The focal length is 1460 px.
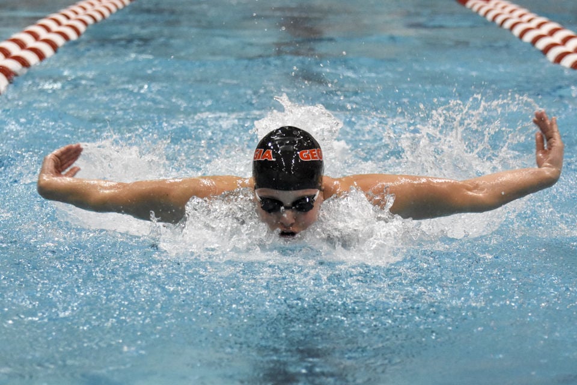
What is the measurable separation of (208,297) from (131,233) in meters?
1.15

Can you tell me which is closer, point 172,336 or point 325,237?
point 172,336

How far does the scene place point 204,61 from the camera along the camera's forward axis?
41.1 feet

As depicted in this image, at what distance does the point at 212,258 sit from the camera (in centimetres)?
583

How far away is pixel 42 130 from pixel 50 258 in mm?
3474

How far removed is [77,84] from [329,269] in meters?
5.96

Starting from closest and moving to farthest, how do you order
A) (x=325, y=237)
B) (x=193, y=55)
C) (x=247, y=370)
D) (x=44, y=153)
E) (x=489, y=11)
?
(x=247, y=370) → (x=325, y=237) → (x=44, y=153) → (x=193, y=55) → (x=489, y=11)

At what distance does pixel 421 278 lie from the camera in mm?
5562

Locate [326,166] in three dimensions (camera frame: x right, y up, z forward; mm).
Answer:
(210, 144, 8047)

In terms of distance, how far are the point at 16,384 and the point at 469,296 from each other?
1752mm

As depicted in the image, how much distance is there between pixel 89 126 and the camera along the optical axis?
9.41 meters

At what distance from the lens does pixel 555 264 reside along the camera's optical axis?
583 cm

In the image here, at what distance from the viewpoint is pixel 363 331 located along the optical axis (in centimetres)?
492

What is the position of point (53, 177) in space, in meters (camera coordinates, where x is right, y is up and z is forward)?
(-0.97, 0.06, 6.03)

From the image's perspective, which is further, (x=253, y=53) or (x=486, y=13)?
(x=486, y=13)

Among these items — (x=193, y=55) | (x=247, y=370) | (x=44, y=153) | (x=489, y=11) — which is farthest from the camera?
(x=489, y=11)

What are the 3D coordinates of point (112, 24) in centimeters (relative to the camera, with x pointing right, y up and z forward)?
(-188, 180, 1564)

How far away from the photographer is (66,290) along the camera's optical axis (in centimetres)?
538

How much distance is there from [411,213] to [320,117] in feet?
8.29

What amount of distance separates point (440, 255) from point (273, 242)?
2.31 feet

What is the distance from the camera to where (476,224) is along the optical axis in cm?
661

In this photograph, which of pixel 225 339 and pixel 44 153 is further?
pixel 44 153

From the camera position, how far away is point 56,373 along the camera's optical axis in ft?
14.8
